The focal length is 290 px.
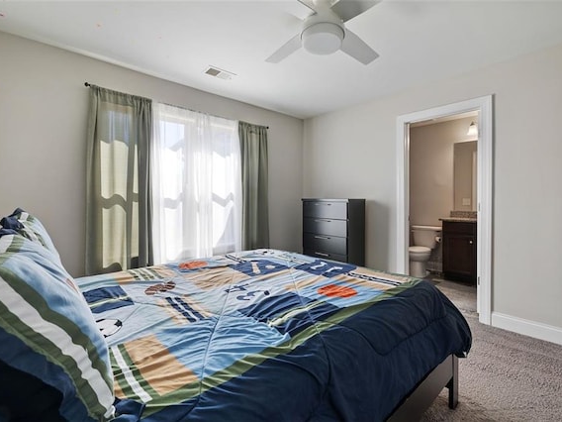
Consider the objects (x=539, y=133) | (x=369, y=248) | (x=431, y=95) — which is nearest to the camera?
(x=539, y=133)

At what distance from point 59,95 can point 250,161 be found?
6.78ft

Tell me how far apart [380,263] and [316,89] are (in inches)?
92.6

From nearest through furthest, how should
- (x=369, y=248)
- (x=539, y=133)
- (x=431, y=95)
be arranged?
1. (x=539, y=133)
2. (x=431, y=95)
3. (x=369, y=248)

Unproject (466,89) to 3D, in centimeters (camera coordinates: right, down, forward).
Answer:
(193, -126, 298)

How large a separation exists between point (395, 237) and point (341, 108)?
76.7 inches

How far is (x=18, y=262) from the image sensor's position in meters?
0.63

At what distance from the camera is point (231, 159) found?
12.1ft

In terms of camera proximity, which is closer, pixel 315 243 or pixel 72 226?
pixel 72 226

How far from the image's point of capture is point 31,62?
2.36m

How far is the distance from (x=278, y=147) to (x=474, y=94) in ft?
8.03

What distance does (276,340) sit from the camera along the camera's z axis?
1.02m

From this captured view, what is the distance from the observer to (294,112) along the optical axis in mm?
4286

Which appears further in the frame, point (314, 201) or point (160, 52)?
point (314, 201)

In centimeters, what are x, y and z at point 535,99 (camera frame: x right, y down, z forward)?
(229, -100, 258)

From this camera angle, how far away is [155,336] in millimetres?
1068

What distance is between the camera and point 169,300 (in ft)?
4.69

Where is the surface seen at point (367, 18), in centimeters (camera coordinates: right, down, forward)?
(63, -141, 209)

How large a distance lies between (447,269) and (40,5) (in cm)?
531

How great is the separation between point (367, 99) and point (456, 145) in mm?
2042

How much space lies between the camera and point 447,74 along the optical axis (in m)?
3.02

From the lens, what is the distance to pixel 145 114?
2908 mm

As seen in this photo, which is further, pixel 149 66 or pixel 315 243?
pixel 315 243
